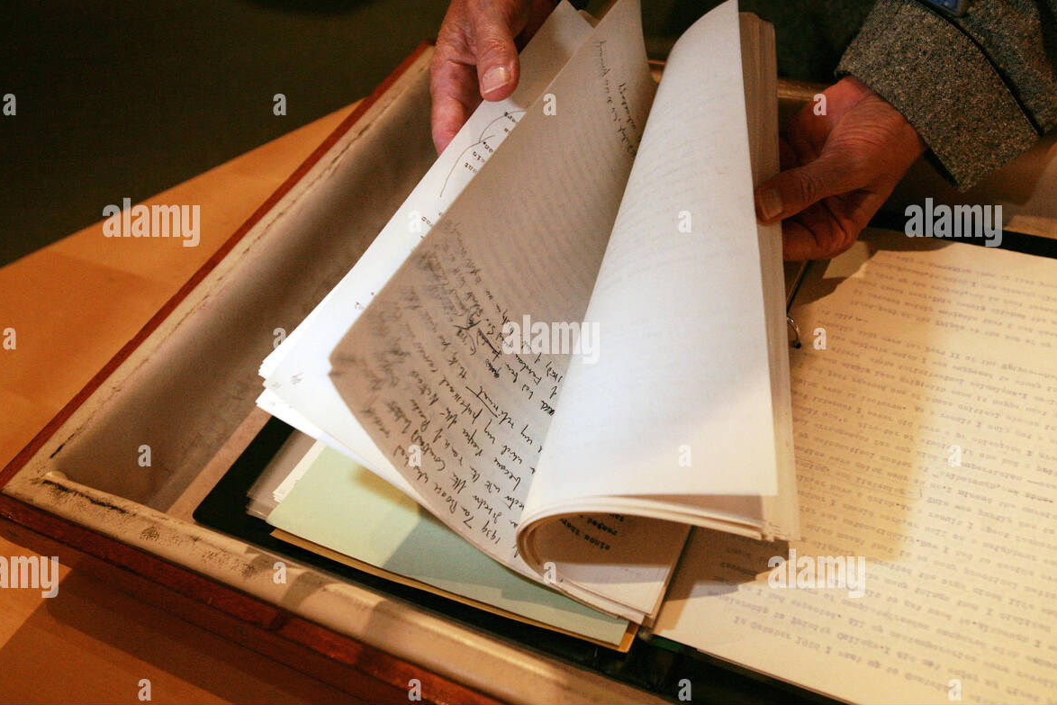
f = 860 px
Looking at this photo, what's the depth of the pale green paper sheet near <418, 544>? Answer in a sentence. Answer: The distance between the lens and the pale green paper sheet near <418, 544> is 0.433 metres.
